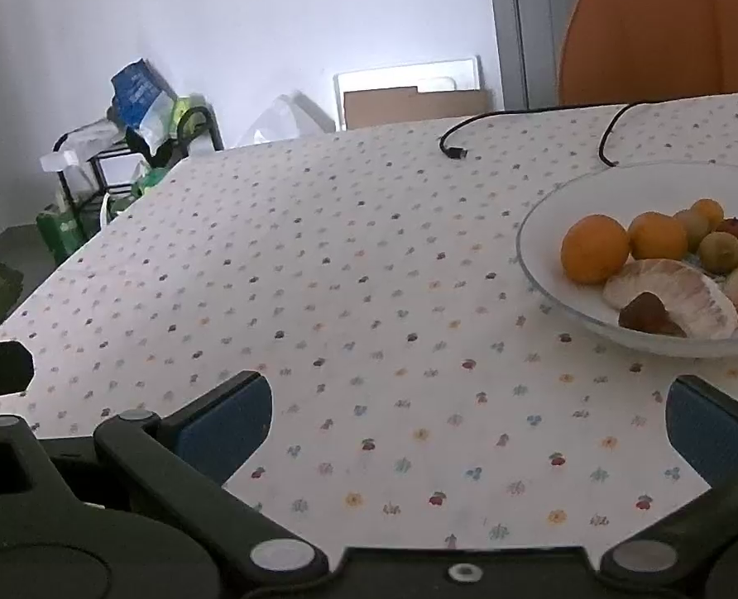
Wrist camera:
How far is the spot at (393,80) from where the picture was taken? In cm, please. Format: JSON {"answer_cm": 181.6}
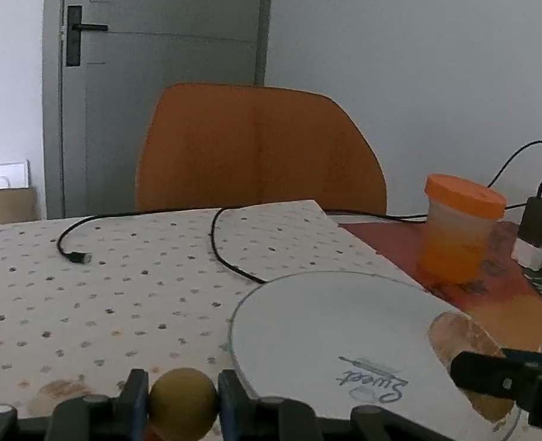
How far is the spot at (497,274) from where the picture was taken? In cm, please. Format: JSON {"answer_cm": 54.5}
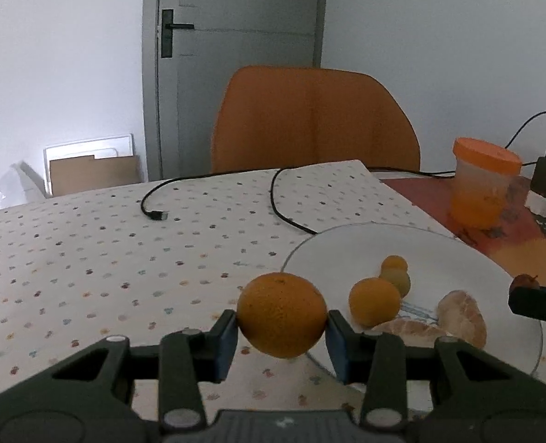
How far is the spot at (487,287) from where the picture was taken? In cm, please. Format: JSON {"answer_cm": 25.5}
